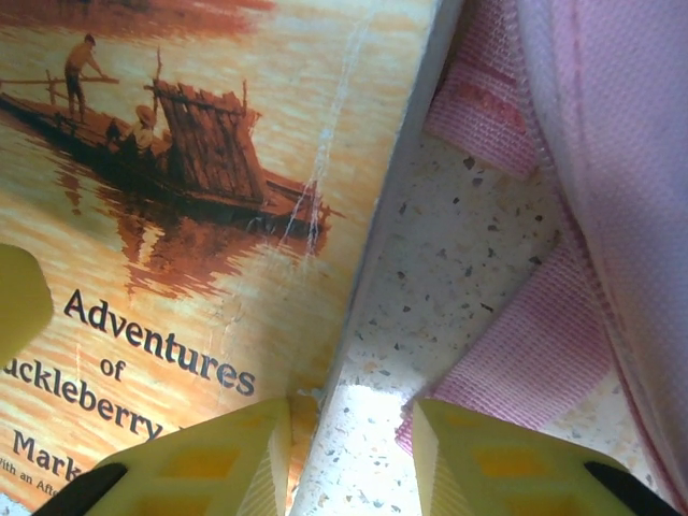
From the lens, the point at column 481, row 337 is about 100 mm away.
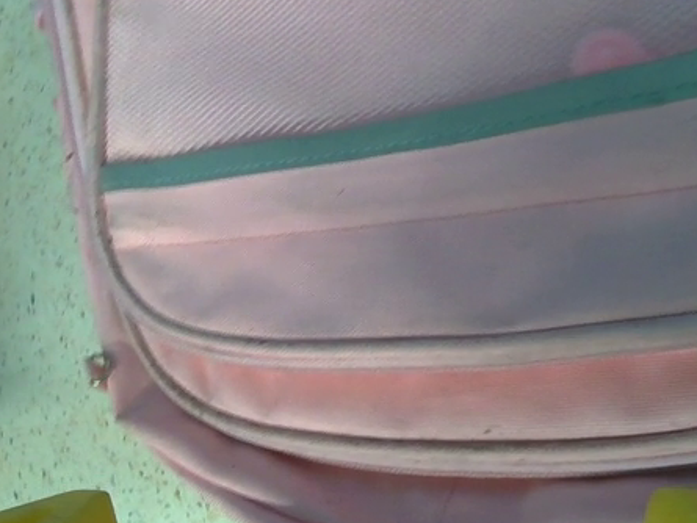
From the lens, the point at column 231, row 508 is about 172 mm away.
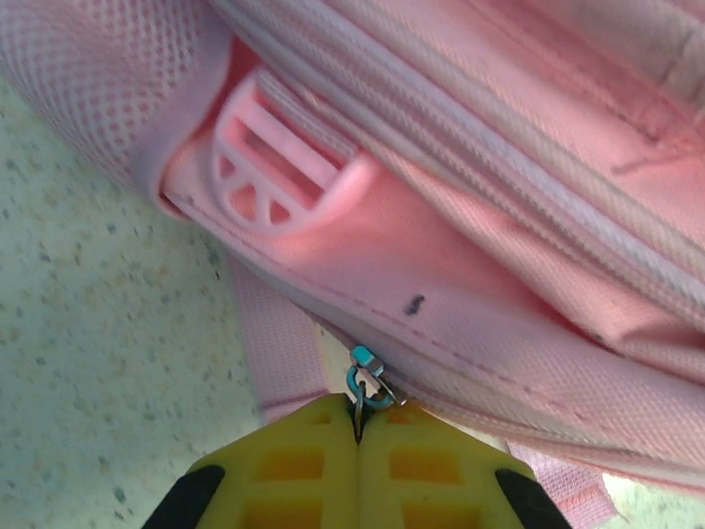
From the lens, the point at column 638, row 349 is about 70 mm away.
